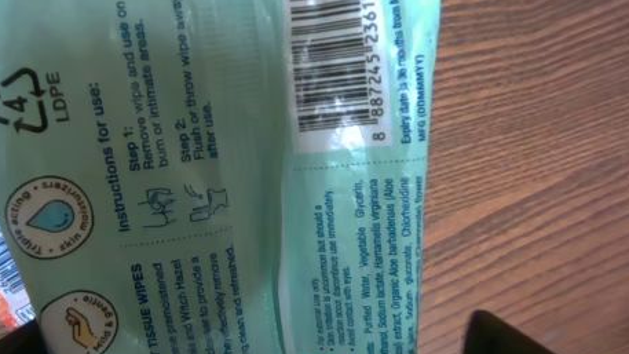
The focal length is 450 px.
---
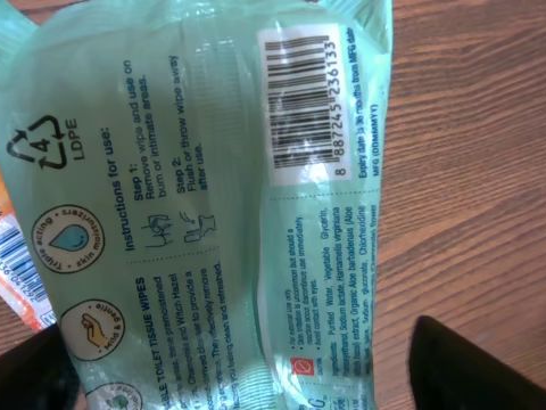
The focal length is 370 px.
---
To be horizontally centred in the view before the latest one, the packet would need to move right.
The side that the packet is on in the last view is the left.
